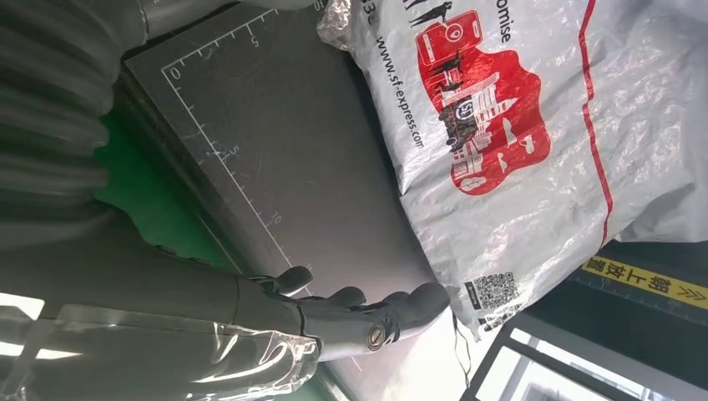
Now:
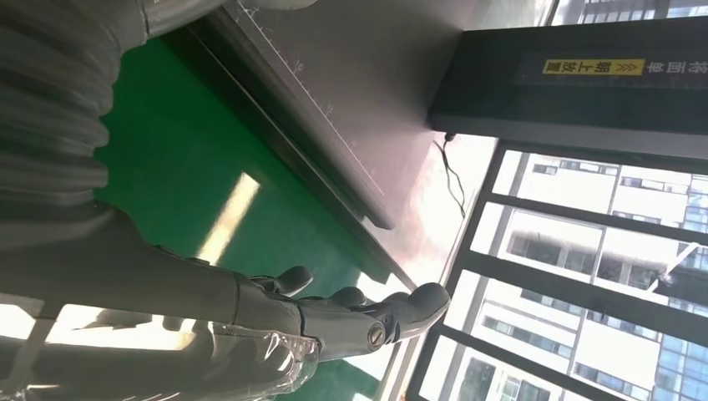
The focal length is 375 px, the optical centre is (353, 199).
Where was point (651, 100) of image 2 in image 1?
out of view
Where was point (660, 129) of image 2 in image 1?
out of view
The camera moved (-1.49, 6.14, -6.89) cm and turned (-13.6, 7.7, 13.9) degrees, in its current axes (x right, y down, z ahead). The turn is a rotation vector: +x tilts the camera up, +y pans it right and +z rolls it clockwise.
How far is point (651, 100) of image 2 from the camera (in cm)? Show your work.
Match in image 1: out of view, so can't triangulate
Depth by eye: about 25.4 cm
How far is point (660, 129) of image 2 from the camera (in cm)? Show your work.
Match in image 1: out of view, so can't triangulate
Depth by eye: about 24.6 cm
